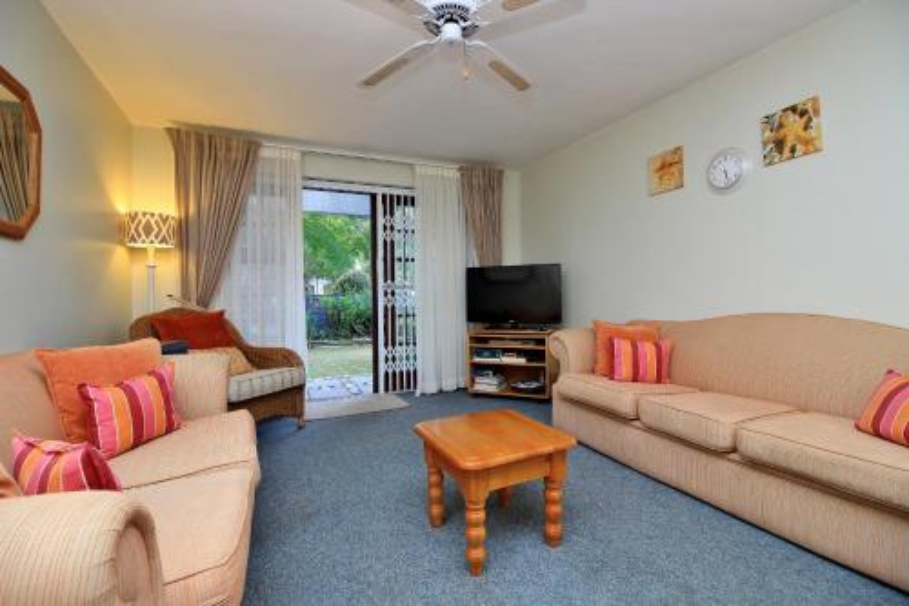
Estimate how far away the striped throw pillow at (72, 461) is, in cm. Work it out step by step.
Edges: (11, 470), (112, 470)
Physical size ≈ 22.2 cm
Size in the image = 112 - 11 = 101 px
Focal length ≈ 420 px
Depth = focal length · physical size / size in the image = 420 · 22.2 / 101 = 92.3 cm
